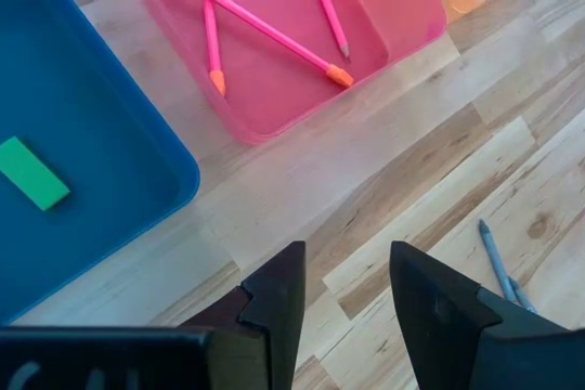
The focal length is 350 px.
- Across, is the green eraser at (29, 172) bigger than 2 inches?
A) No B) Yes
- A
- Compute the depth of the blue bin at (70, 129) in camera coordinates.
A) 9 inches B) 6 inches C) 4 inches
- A
